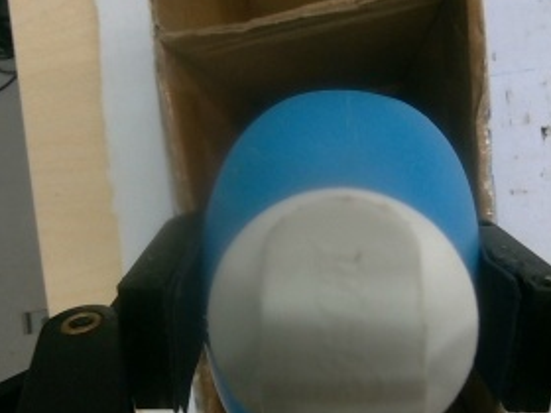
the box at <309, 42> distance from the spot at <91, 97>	25 cm
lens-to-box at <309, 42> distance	16 cm
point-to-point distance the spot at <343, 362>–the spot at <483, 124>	9 cm
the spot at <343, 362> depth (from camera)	6 cm
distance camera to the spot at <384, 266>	7 cm
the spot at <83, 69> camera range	35 cm
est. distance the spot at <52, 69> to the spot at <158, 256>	33 cm
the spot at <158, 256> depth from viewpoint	9 cm
